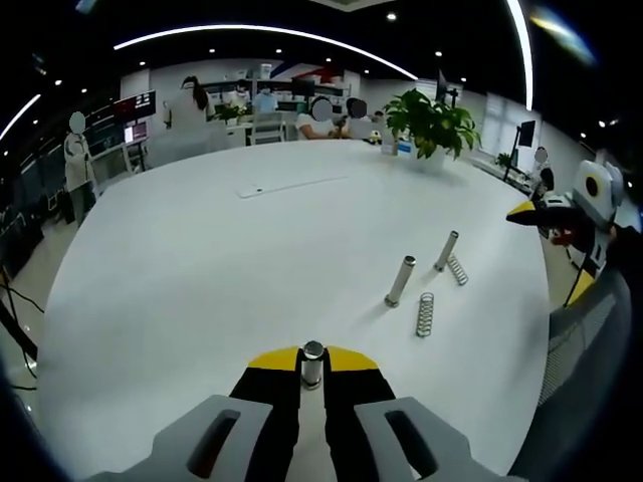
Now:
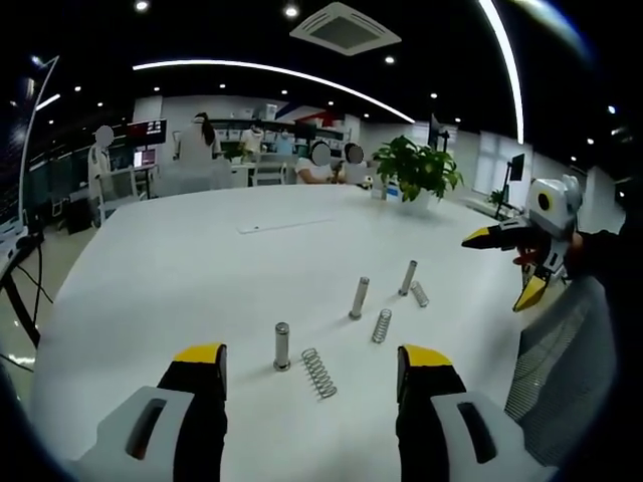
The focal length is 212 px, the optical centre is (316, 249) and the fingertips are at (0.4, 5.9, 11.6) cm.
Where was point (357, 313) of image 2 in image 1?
[395, 299]
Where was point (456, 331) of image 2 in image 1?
[499, 320]
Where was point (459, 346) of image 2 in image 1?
[503, 337]
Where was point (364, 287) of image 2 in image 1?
[408, 269]
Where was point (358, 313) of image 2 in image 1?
[396, 299]
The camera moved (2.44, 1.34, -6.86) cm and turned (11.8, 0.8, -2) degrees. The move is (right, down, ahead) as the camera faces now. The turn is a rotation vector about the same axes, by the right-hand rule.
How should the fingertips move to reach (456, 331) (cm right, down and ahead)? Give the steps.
Match in image 1: (499, 320)
Lens distortion: too large to triangulate
Depth ≈ 23.7 cm
Right of the camera ≈ 20.0 cm
Down from the camera ≈ 11.7 cm
From the fingertips = (right, down, depth) - fingertips = (20.0, 11.7, 23.7) - (0.4, 5.9, 11.6) = (19.6, 5.8, 12.1) cm
Would closing now pinch that exact spot? no
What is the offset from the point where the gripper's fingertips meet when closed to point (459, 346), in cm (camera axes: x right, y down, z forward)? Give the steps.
Match in image 1: (503, 337)
Lens distortion: too large to triangulate
Depth ≈ 21.1 cm
Right of the camera ≈ 19.0 cm
Down from the camera ≈ 12.9 cm
From the fingertips = (right, down, depth) - fingertips = (19.0, 12.9, 21.1) - (0.4, 5.9, 11.6) = (18.6, 7.0, 9.5) cm
Would closing now pinch that exact spot? no
